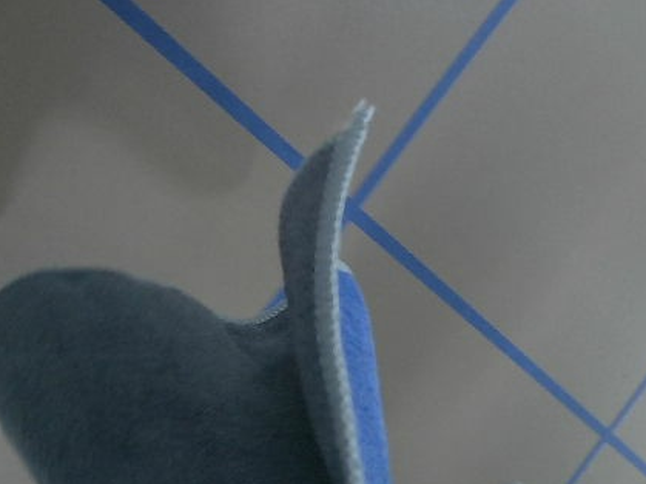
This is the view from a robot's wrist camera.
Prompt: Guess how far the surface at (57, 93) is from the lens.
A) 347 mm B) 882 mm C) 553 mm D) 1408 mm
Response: A

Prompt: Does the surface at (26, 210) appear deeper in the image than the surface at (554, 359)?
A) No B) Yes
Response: A

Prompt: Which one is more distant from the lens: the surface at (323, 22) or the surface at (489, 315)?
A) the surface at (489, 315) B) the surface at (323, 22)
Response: A

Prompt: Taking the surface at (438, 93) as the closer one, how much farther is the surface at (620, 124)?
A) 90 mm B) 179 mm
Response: A

